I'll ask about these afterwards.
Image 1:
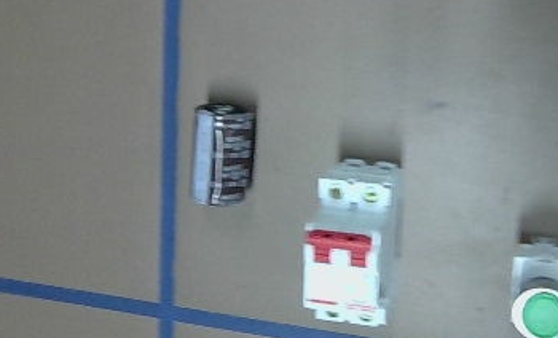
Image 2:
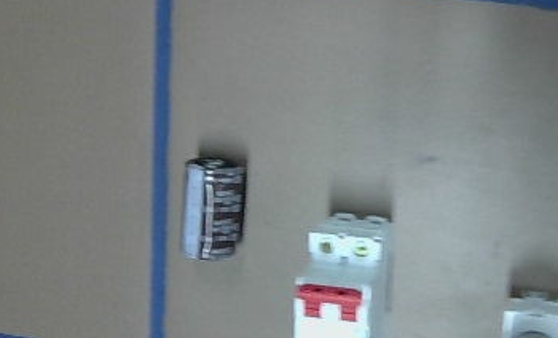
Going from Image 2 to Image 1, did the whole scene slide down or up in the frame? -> up
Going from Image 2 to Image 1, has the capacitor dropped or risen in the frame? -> risen
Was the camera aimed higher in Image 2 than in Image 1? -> yes
